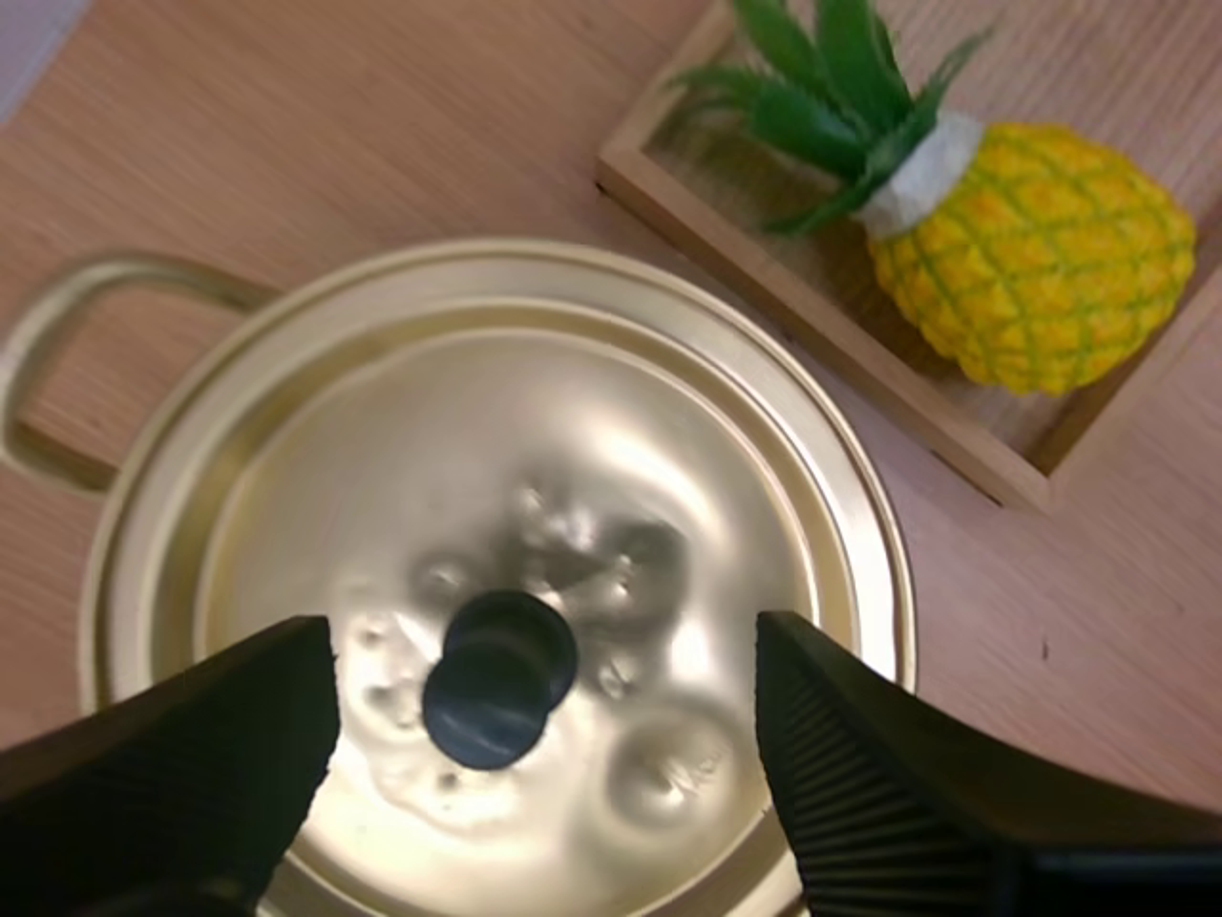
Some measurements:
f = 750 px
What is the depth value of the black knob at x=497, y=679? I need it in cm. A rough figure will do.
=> Approximately 12cm.
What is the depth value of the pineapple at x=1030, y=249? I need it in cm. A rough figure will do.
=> Approximately 16cm.
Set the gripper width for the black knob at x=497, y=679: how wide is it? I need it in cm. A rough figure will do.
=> Approximately 2cm.
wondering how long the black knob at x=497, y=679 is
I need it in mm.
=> Approximately 33mm.
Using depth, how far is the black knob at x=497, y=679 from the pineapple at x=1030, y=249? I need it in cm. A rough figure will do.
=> Approximately 14cm.
